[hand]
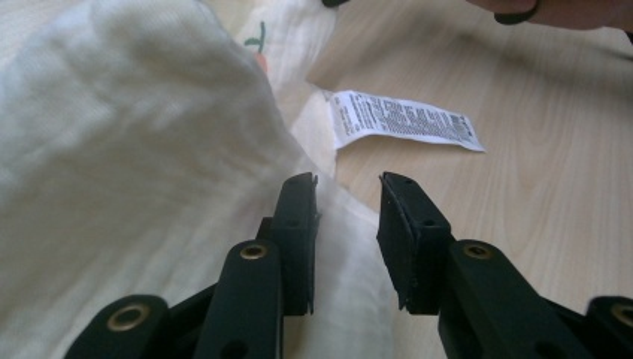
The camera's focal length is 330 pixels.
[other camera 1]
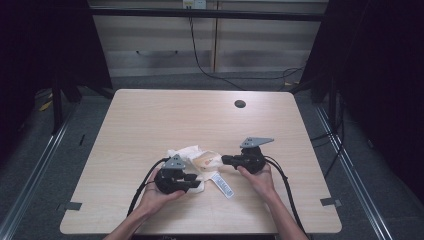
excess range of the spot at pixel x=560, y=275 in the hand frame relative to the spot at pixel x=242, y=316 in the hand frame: 9.2 cm
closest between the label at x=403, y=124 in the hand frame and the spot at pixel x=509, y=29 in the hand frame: The label at x=403, y=124 in the hand frame
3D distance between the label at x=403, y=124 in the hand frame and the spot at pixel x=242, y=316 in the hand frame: 14.6 cm
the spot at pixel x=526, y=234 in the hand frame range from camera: 15.3 cm
